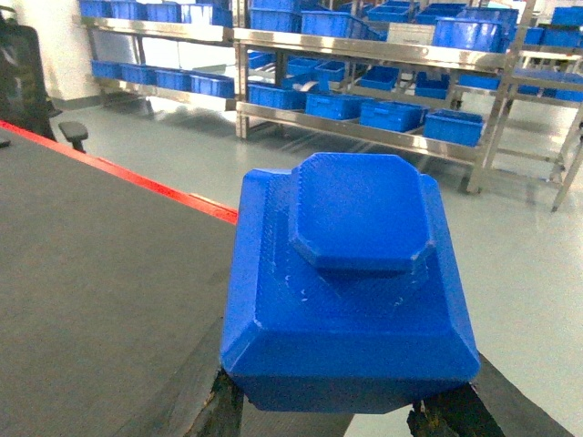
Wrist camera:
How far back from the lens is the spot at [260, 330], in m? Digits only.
0.062
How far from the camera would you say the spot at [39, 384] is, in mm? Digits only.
311
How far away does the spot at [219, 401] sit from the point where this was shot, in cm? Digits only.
6.5
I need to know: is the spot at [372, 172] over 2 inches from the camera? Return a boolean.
true
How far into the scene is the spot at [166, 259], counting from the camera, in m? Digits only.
0.471
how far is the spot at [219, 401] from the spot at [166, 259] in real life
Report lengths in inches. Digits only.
17.1
